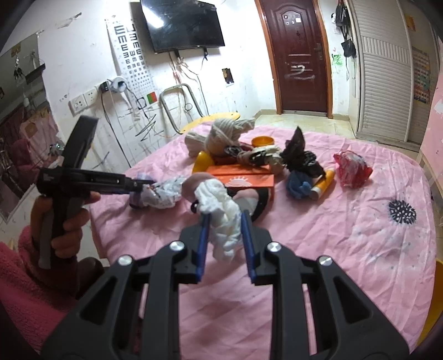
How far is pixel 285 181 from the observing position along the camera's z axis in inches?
8.94

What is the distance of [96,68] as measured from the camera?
59.8 centimetres

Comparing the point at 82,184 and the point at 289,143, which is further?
the point at 289,143

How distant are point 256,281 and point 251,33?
2779 millimetres

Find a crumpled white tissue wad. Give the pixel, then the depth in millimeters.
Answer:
(224, 219), 113 millimeters

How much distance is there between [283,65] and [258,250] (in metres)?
2.672

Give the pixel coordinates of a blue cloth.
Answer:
(299, 186)

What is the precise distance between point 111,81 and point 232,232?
3.303 feet

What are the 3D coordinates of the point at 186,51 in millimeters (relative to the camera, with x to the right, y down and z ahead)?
(-317, -1019, 1111)

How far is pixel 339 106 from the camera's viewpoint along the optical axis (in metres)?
1.921

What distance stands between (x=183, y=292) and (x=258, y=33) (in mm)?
2769

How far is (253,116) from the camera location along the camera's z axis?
2.420 m

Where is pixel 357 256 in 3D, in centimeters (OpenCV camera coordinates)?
(12.8, 8.0, 11.3)

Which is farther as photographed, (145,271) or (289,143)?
(289,143)

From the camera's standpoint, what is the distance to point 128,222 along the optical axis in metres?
0.219

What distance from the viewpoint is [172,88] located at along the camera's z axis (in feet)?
3.578

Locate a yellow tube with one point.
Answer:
(324, 183)

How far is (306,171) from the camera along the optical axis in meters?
0.194

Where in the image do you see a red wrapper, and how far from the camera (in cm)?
[352,169], 17.8 cm

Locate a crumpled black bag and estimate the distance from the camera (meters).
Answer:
(299, 155), 0.194 meters

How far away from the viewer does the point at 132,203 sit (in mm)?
233

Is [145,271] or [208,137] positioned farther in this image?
[208,137]
